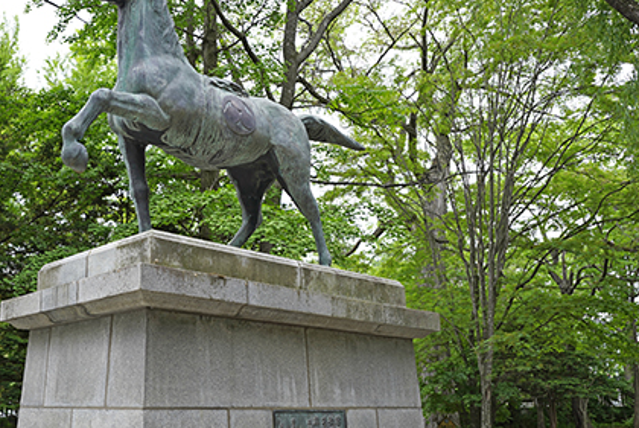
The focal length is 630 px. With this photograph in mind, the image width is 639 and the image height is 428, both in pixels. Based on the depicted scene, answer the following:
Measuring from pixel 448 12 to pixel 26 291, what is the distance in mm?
9655

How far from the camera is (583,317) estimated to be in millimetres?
13732

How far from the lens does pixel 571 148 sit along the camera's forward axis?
13.3 m

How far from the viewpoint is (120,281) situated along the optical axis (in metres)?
3.14

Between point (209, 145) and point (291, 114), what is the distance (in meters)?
0.87

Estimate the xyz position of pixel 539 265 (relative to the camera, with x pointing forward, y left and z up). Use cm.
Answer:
(1376, -435, -112)

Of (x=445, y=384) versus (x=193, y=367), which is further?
(x=445, y=384)

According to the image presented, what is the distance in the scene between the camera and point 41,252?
10.2 metres

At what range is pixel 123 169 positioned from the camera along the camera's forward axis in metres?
11.5

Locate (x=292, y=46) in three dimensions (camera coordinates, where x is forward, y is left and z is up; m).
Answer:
(12.13, 0.56, 3.04)

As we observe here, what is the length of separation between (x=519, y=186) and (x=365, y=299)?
975cm

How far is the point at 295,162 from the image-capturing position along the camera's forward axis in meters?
4.86

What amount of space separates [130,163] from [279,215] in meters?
5.71

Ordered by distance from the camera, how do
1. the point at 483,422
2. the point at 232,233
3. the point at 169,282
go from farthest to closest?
the point at 483,422
the point at 232,233
the point at 169,282

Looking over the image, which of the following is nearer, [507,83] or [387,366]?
[387,366]

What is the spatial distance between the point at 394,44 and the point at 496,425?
57.8 ft

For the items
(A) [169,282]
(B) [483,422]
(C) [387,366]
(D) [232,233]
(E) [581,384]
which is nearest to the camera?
(A) [169,282]

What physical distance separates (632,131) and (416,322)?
19.6 ft

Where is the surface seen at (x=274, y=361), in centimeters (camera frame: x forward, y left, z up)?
(386, 28, -92)

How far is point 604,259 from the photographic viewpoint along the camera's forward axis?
46.3 ft

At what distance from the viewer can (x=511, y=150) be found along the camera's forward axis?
1333cm

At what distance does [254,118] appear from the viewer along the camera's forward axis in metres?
4.58

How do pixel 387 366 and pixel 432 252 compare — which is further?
pixel 432 252
